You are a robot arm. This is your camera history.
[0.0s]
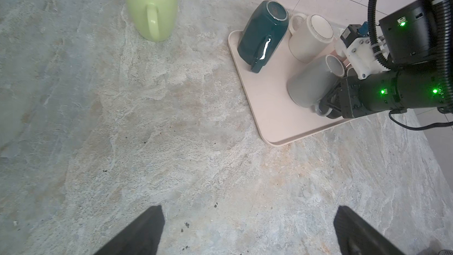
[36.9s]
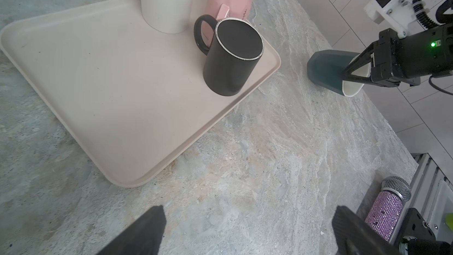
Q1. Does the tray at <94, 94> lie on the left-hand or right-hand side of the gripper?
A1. left

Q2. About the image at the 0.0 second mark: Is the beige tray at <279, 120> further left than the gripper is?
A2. no

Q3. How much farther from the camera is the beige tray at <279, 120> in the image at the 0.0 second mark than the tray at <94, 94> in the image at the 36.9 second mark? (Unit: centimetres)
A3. 14.1

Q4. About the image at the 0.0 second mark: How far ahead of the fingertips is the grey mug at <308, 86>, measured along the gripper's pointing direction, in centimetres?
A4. 30.6

